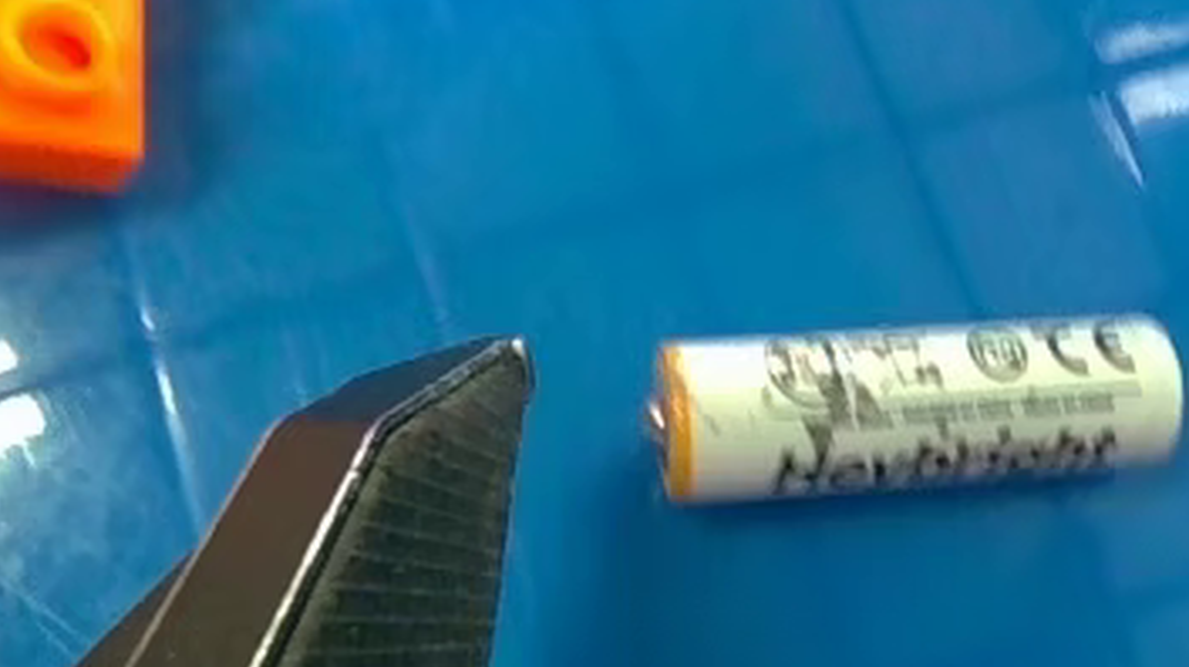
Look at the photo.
will need to grip the batteries located at 921,409, how wide is it
Report lengths in cm. 1.4 centimetres
What depth would a depth sensor at the camera report for the batteries located at 921,409, in cm? 11.4 centimetres
How much length does the batteries located at 921,409 have, in cm? 4.9 centimetres
